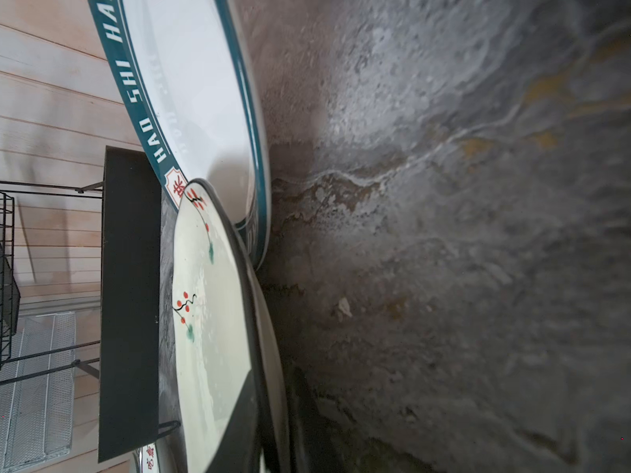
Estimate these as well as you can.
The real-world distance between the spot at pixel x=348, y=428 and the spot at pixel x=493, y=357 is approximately 59 millimeters.
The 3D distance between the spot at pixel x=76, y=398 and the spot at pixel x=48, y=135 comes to 640 millimeters.
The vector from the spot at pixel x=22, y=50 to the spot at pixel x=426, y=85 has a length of 555 millimeters.
